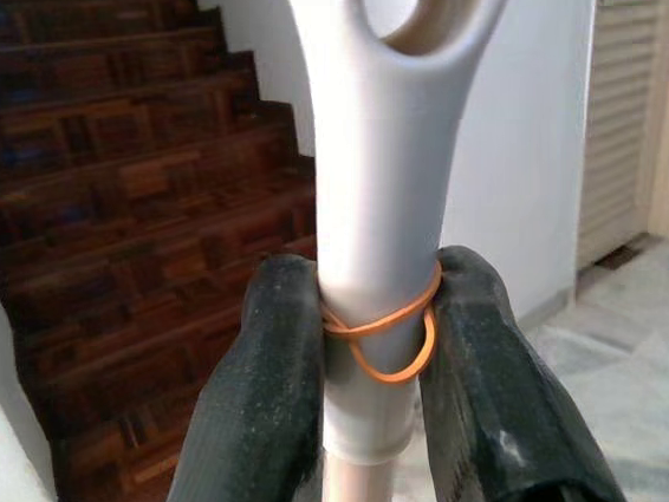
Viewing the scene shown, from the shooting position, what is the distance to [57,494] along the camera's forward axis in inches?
33.29

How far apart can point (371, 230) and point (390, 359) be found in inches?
0.96

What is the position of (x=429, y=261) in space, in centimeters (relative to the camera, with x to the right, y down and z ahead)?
(1.5, 0.2, 7.9)

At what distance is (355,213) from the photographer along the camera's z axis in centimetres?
7.1

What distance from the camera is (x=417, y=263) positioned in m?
0.076

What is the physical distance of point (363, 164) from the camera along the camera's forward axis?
67 mm

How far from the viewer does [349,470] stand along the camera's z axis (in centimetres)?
10.6

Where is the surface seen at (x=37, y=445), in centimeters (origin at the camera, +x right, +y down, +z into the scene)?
(-51.3, 33.7, 83.1)

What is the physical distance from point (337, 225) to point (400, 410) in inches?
1.76

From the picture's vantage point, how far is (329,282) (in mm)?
80

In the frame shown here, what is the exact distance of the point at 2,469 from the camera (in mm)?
740

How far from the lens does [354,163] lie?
0.067 meters

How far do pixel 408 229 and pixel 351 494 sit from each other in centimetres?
7.0

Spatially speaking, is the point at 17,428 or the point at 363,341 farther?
the point at 17,428

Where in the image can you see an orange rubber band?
[382, 328]
